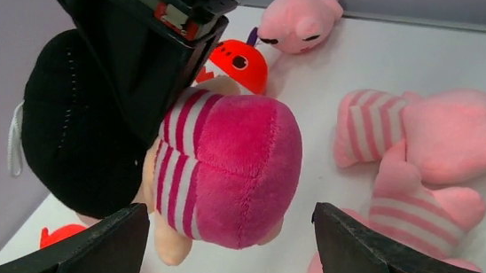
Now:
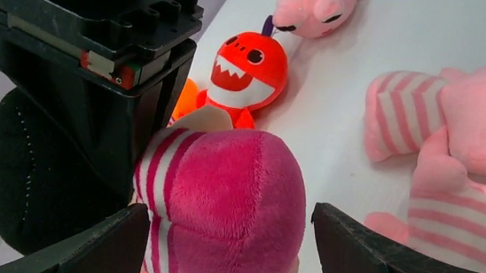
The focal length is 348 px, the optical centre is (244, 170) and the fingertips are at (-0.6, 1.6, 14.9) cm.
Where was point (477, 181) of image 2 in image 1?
[427, 187]
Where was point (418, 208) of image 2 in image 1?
[379, 206]
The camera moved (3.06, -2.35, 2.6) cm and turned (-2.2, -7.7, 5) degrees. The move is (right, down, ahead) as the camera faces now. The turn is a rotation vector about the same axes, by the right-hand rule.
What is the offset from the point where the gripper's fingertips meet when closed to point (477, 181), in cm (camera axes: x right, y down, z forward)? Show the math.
In image 1: (427, 187)
Lens distortion: small
Corrected for the turn = (427, 187) rotated by (2.2, 7.7, -5) degrees = (492, 155)
Parallax in y = 155 − 181 = -26 px
Pixels from centre = 155 − 170 = -15 px
Depth = (focal length × move down − pixels from centre × move ahead) ÷ parallax = (348 × (-2.35) − (-15) × 2.6) ÷ (-26) = (-817.8 − (-39)) ÷ (-26) = -778.8 ÷ (-26) = 30.0 cm
Right of the camera ≈ 20.3 cm
Down from the camera ≈ 0.9 cm
Offset = (right, down, depth) − fingertips = (20.3, 0.9, 30.0) − (-0.6, 1.6, 14.9) = (20.9, -0.7, 15.1) cm
Would closing now pinch that exact spot? no
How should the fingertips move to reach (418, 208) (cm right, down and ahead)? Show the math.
In image 1: (379, 206)
Lens distortion: small
Corrected for the turn = (379, 206) rotated by (2.2, 7.7, -5) degrees = (438, 180)
Parallax in y = 180 − 208 = -28 px
Pixels from centre = 180 − 170 = 10 px
Depth = (focal length × move down − pixels from centre × move ahead) ÷ parallax = (348 × (-2.35) − 10 × 2.6) ÷ (-28) = (-817.8 − 26) ÷ (-28) = -843.8 ÷ (-28) = 30.1 cm
Right of the camera = (x − centre x) × depth ÷ focal length = (418 − 244) × 30.1 ÷ 348 = 15.1 cm
Down from the camera = (y − centre y) × depth ÷ focal length = (208 − 170) × 30.1 ÷ 348 = 3.3 cm
Offset = (right, down, depth) − fingertips = (15.1, 3.3, 30.1) − (-0.6, 1.6, 14.9) = (15.7, 1.7, 15.2) cm
Would closing now pinch that exact spot? no
